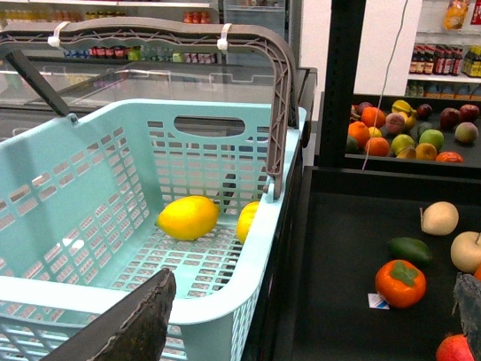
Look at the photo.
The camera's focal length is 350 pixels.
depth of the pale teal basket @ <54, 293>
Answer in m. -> Roughly 0.187 m.
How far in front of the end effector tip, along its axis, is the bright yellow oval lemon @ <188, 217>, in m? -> Approx. 0.346 m.
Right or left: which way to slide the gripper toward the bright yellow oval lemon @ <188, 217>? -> Left.
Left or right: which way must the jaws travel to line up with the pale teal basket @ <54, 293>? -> Left, as far as I can tell.
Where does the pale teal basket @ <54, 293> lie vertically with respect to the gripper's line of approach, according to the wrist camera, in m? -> About 0.063 m down.
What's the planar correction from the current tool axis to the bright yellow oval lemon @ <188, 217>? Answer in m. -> It's 0.141 m left and 0.189 m down.
